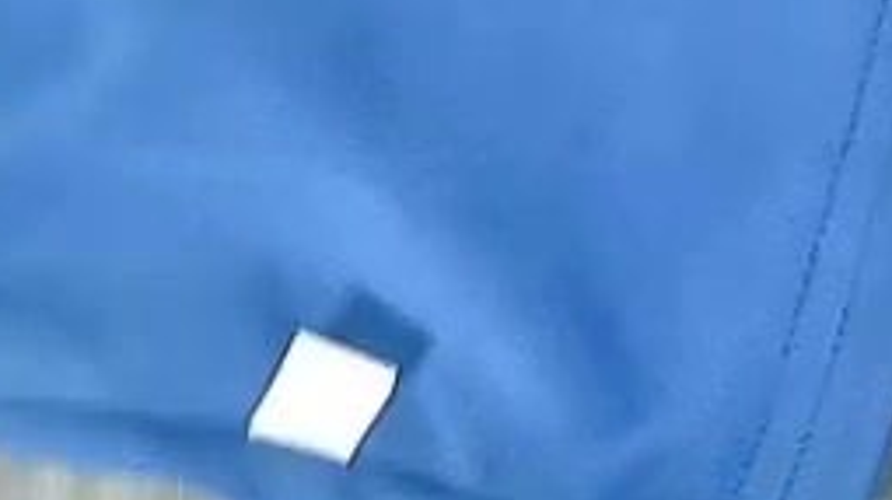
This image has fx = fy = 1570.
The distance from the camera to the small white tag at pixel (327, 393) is 214 millimetres.
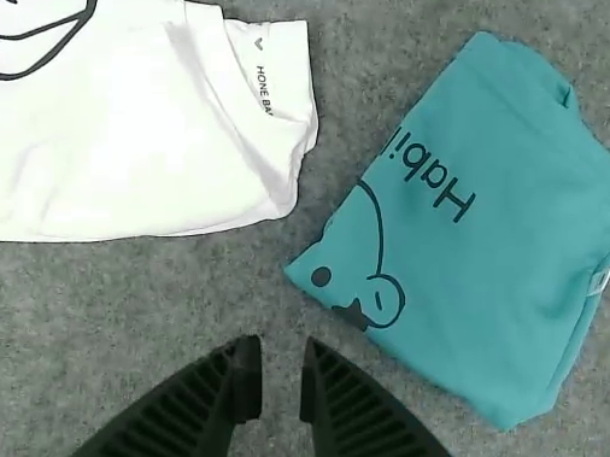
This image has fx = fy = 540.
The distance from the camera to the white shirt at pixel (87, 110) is 268 millimetres.
